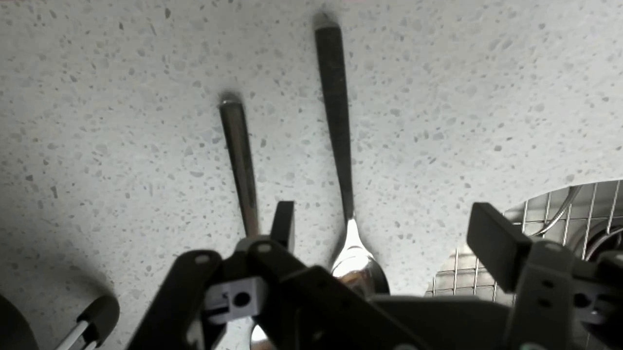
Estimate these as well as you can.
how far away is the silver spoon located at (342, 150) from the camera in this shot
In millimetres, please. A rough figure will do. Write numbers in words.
one hundred seventy-one millimetres

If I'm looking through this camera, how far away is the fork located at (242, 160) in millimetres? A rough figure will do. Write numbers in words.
one hundred seventy-three millimetres

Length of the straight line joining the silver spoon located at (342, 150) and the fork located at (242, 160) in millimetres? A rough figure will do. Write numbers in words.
forty-nine millimetres

